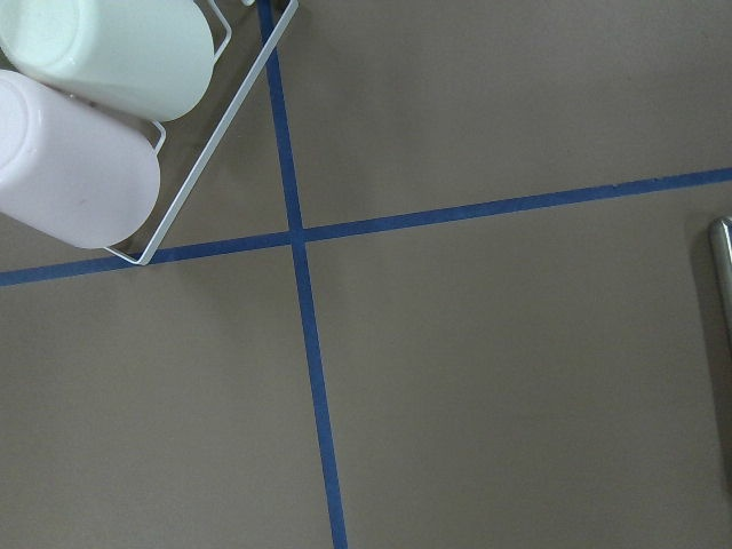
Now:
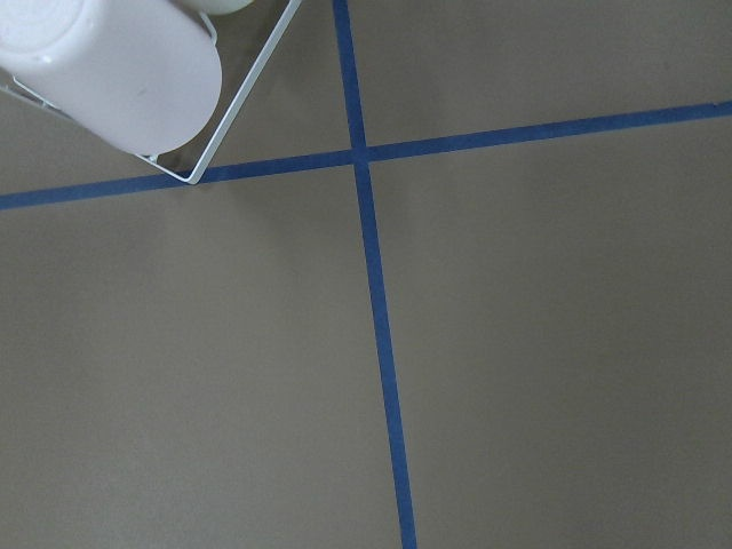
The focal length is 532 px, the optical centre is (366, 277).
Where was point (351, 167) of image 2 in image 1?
[289, 247]
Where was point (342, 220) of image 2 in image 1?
[281, 295]
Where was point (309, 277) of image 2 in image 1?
[251, 348]
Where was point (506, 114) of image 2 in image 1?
[428, 198]
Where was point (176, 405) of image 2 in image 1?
[125, 473]
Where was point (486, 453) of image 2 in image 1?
[420, 513]
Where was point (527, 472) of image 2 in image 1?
[460, 531]
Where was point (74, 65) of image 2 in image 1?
[17, 187]
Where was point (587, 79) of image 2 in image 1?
[499, 166]
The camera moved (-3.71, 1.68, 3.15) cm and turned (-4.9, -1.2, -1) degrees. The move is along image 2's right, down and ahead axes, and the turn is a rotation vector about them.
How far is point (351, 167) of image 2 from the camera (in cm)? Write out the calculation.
In image 1: (289, 247)
Lens distortion: small
With the camera's turn undone = (289, 247) rotated by (4.9, 1.2, 1) degrees = (301, 200)
Shift in x = 301 − 351 = -50 px
Pixels from centre = 301 − 366 = -65 px
Depth = (focal length × move right − pixels from centre × move ahead) / shift = (532 × (-3.71) − (-65) × 3.15) / (-50) = (-1973.72 − (-204.75)) / (-50) = -1768.97 / (-50) = 35.4 cm
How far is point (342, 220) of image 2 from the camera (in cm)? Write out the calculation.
In image 1: (281, 295)
Lens distortion: small
With the camera's turn undone = (281, 295) rotated by (4.9, 1.2, 1) degrees = (292, 248)
Shift in x = 292 − 342 = -50 px
Pixels from centre = 292 − 366 = -74 px
Depth = (focal length × move right − pixels from centre × move ahead) / shift = (532 × (-3.71) − (-74) × 3.15) / (-50) = (-1973.72 − (-233.1)) / (-50) = -1740.62 / (-50) = 34.8 cm
